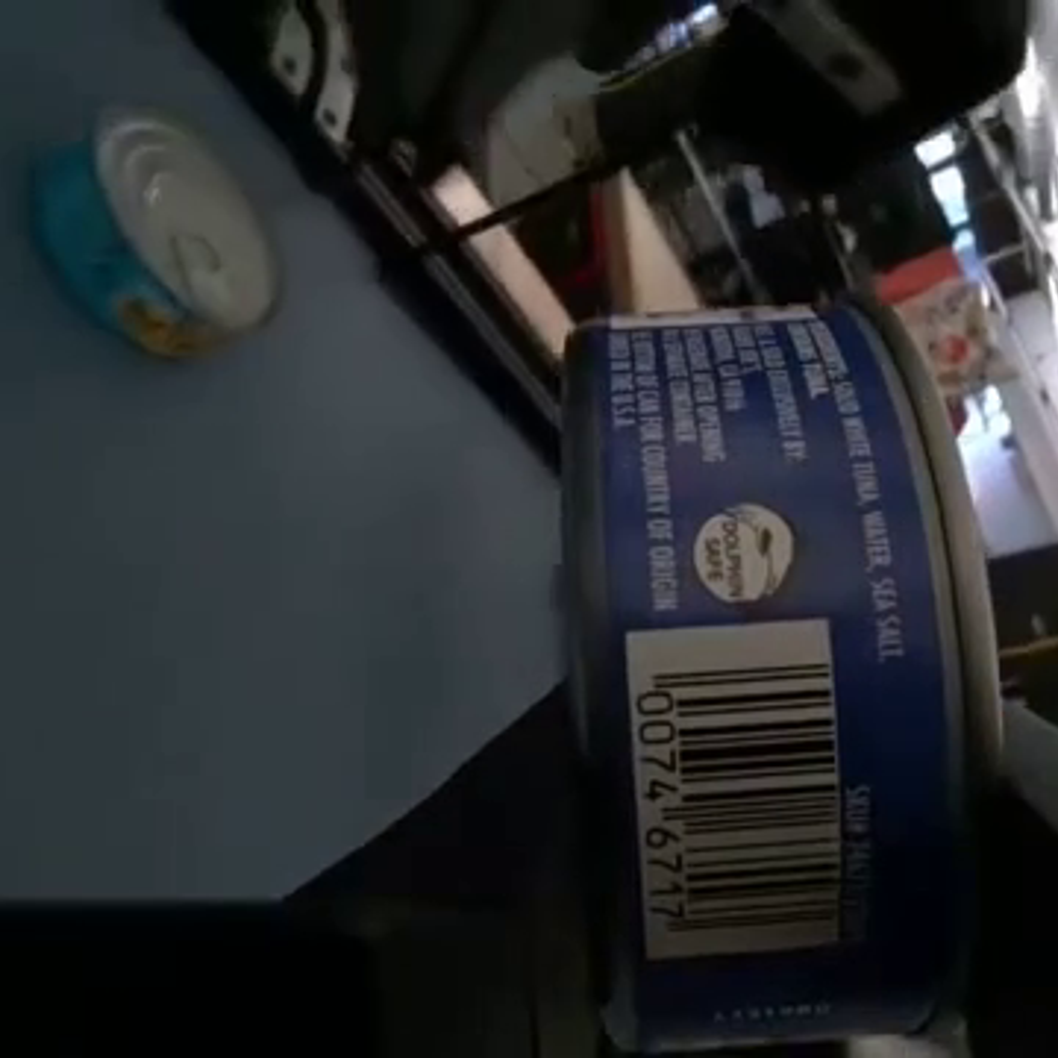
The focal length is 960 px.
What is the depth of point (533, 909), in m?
0.061
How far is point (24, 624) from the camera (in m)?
0.265
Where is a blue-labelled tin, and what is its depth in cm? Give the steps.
Location: (780, 621)
Edge pixels: (574, 689), (994, 660)
Span in pixels = sqrt((994 - 574)^2 + (689 - 660)^2) = 421 px
Real span ≈ 3.5 cm
Depth = focal length * real span / span in pixels = 960 * 3.5 / 421 = 8.0 cm
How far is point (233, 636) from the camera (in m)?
0.338
